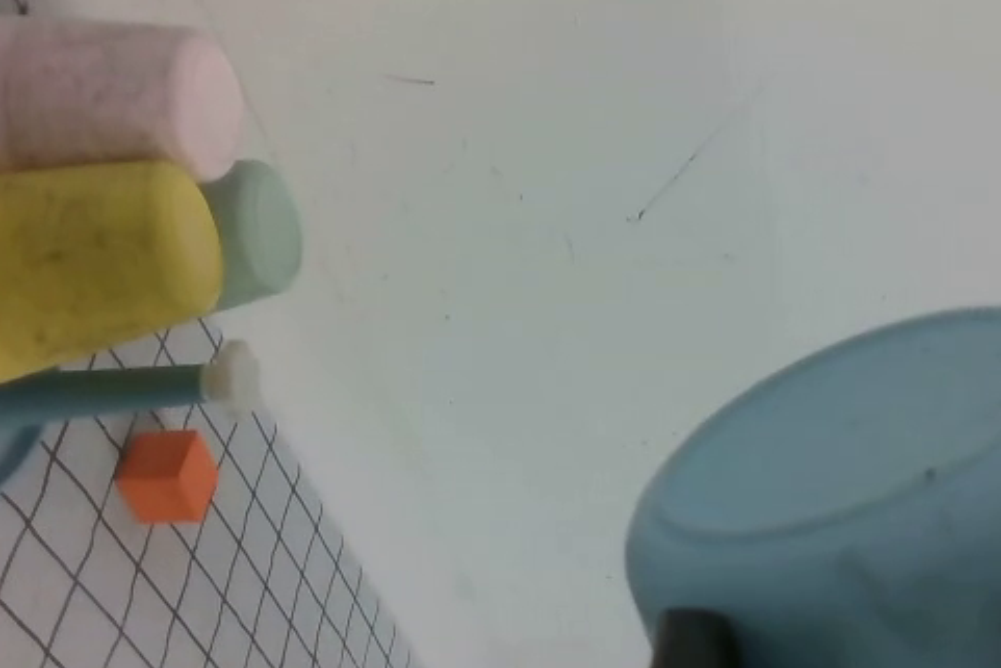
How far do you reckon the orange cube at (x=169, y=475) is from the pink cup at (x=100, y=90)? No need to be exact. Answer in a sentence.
The straight-line distance between the orange cube and the pink cup at (x=100, y=90) is 26 centimeters.

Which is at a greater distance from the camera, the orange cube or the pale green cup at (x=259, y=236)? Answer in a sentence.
Between the pale green cup at (x=259, y=236) and the orange cube, the one that lies farther from the camera is the orange cube.

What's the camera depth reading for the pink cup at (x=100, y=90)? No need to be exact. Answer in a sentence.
The distance from the camera to the pink cup at (x=100, y=90) is 52 centimeters.

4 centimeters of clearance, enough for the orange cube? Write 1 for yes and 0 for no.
0

